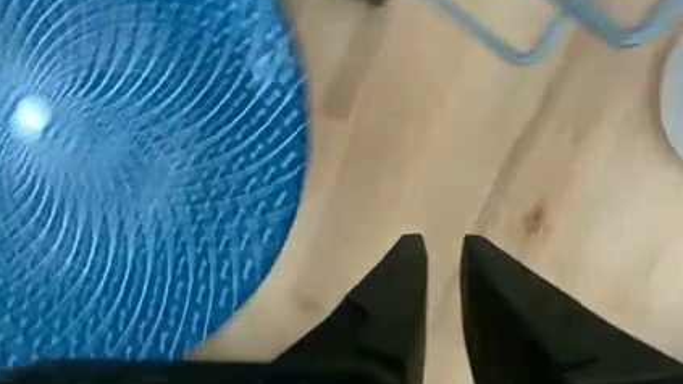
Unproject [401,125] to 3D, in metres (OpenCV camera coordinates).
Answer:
(0.033, -0.036, 0.279)

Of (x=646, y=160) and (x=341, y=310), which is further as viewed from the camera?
(x=646, y=160)

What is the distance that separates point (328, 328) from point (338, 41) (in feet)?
0.740

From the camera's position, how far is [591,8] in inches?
10.46

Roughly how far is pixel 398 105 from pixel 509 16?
0.247 ft

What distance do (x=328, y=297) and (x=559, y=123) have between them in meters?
0.161

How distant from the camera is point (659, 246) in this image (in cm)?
29.0

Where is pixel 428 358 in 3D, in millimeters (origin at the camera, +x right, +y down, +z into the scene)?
(51, 97, 305)

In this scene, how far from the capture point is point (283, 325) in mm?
303

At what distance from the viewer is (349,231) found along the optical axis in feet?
0.956

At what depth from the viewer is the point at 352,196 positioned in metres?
0.288

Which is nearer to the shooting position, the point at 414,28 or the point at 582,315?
the point at 582,315

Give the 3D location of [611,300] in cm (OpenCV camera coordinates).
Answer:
(15.8, 6.4, 29.7)

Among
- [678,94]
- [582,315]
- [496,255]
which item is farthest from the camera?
[678,94]

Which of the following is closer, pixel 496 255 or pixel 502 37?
pixel 496 255

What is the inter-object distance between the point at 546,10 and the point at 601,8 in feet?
0.099

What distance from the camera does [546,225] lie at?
0.948 feet

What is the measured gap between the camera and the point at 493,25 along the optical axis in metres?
0.268

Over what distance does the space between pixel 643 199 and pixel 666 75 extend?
7.0 centimetres

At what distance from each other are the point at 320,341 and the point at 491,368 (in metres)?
0.031

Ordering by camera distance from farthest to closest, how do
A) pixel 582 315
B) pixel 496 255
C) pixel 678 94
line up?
pixel 678 94, pixel 496 255, pixel 582 315

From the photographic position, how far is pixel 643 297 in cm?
29.6

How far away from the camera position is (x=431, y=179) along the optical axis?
28.5cm
